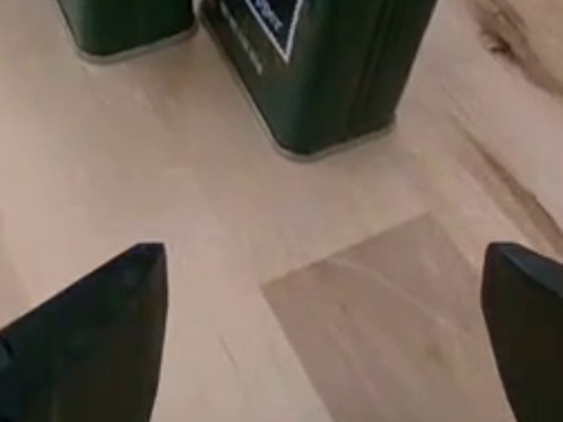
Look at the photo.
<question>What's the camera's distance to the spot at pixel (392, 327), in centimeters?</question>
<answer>15 centimeters</answer>
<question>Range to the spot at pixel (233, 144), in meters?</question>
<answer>0.17 meters</answer>
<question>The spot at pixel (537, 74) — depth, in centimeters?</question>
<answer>19 centimeters</answer>
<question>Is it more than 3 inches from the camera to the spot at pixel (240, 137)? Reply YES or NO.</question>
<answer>YES</answer>
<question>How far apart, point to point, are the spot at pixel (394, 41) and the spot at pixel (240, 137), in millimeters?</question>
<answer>46 millimeters</answer>
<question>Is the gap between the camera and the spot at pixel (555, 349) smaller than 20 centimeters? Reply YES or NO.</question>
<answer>YES</answer>
